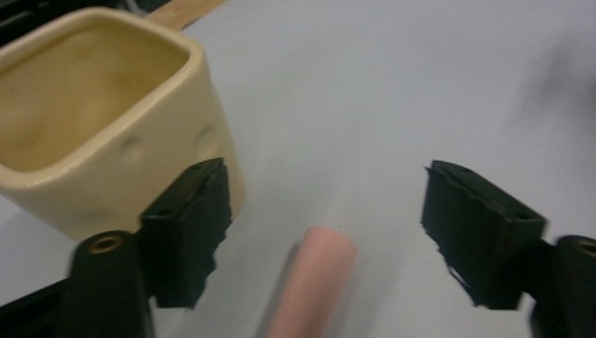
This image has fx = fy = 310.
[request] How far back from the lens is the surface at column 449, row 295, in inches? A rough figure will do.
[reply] around 7 in
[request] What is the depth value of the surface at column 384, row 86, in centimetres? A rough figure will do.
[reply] around 27 cm
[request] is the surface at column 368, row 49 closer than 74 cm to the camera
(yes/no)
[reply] yes
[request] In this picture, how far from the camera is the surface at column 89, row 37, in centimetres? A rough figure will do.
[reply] around 14 cm
